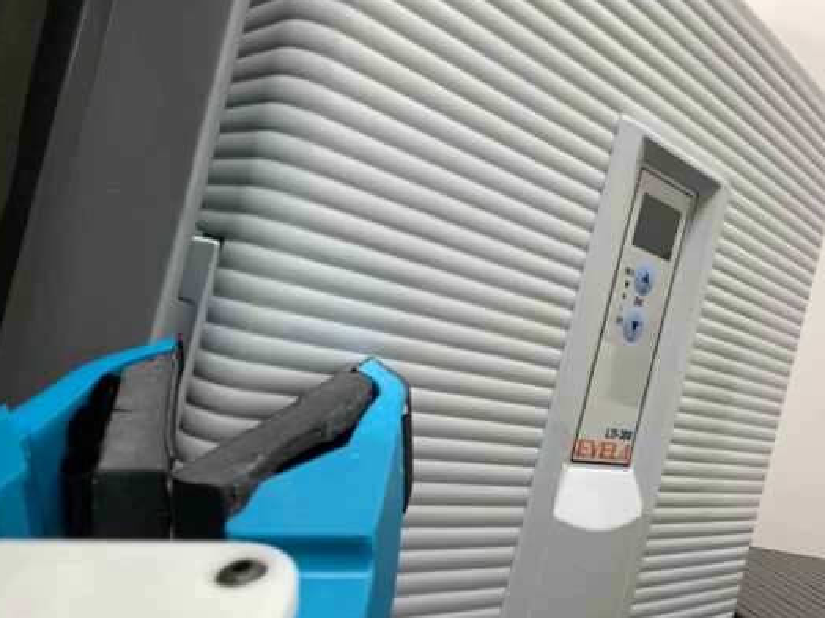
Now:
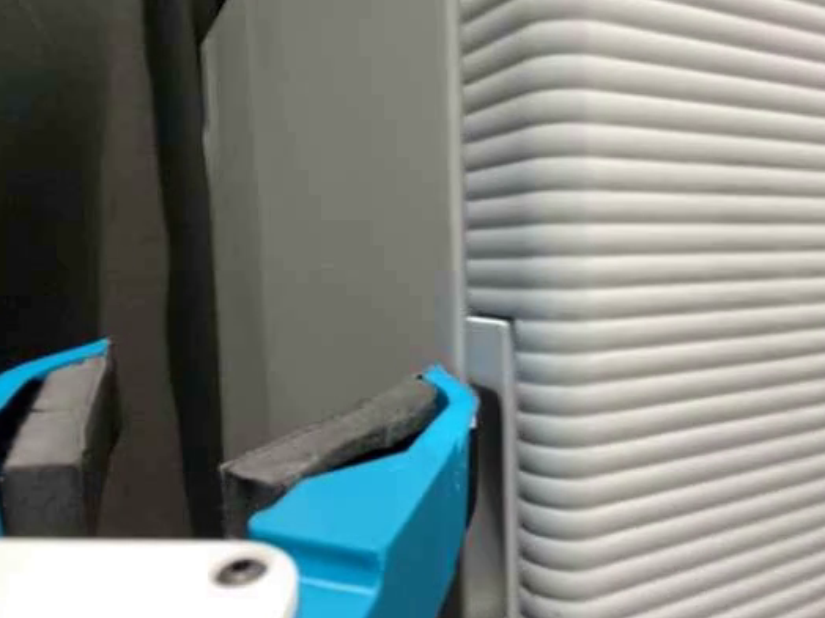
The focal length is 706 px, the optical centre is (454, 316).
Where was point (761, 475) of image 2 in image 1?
[426, 444]
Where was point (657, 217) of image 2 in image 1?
[381, 195]
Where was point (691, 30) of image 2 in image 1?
[447, 55]
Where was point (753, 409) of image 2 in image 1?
[432, 385]
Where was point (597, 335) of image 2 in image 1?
[302, 275]
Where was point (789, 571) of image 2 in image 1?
[434, 537]
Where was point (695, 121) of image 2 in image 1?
[434, 129]
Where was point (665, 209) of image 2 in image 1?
[390, 191]
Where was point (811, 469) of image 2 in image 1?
[474, 453]
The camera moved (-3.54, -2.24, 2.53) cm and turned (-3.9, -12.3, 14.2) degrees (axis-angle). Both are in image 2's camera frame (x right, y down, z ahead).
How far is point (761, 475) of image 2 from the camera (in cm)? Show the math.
Match in image 1: (426, 444)
Lens distortion: small
With the camera's turn undone = (426, 444) rotated by (3.9, 12.3, -14.2) degrees = (604, 381)
Shift in x = 604 - 761 = -157 px
Pixels from centre = 604 - 454 = 150 px
Depth = (focal length * move right - pixels from centre * move ahead) / shift = (706 * (-3.54) - 150 * 2.53) / (-157) = (-2499.24 - 379.5) / (-157) = -2878.74 / (-157) = 18.3 cm
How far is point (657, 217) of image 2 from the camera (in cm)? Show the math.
Match in image 1: (381, 195)
Lens distortion: small
With the camera's turn undone = (381, 195) rotated by (3.9, 12.3, -14.2) degrees = (498, 149)
Shift in x = 498 - 657 = -159 px
Pixels from centre = 498 - 454 = 44 px
Depth = (focal length * move right - pixels from centre * move ahead) / shift = (706 * (-3.54) - 44 * 2.53) / (-159) = (-2499.24 - 111.32) / (-159) = -2610.56 / (-159) = 16.4 cm
